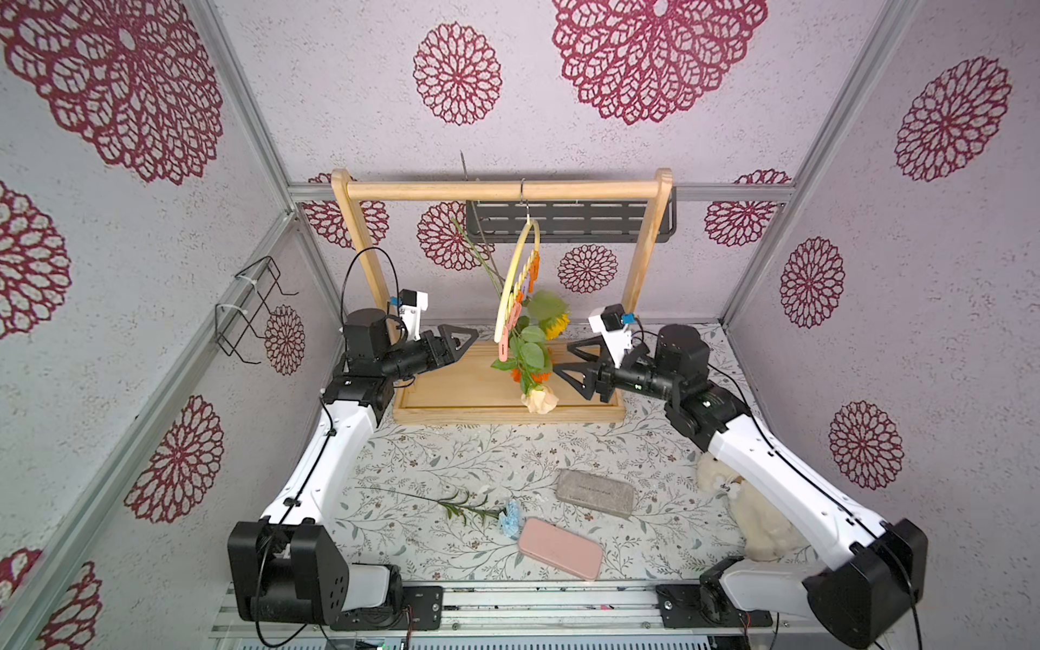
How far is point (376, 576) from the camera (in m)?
0.628
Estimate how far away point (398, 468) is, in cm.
94.0
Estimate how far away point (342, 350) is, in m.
1.234
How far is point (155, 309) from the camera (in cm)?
62.2
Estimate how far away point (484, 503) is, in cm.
86.2
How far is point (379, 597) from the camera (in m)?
0.627
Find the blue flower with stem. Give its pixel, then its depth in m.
(509, 512), 0.822 m
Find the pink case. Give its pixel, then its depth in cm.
(565, 550), 80.7 cm
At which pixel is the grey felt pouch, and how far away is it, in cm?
(604, 494), 86.7 cm
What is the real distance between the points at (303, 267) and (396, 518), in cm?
68.3
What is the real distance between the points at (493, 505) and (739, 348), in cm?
88.9
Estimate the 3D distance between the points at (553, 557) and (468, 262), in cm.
76.5
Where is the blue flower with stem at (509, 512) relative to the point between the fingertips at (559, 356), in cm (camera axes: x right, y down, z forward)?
-8.8, 31.7, 13.3
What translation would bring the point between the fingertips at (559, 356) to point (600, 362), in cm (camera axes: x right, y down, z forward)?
5.6, 1.0, -7.1
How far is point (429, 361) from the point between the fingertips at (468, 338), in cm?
10.2
